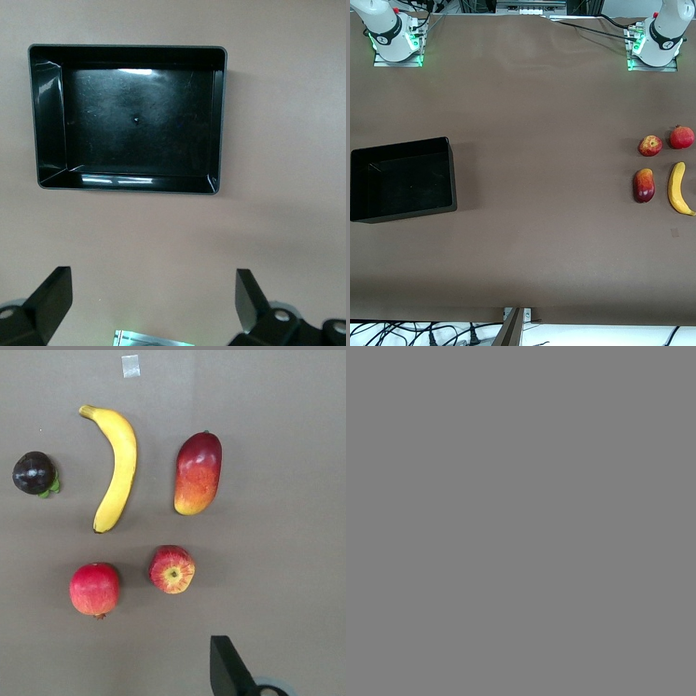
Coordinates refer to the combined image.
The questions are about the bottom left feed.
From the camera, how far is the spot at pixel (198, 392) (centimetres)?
Around 53 cm.
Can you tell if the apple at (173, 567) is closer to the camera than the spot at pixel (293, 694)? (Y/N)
Y.
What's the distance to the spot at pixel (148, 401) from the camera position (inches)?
Looks like 21 in.
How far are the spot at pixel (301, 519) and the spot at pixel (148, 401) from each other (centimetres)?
roughly 30 cm
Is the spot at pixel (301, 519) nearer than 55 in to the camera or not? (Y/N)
Y.
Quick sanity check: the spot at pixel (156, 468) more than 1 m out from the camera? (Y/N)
N.
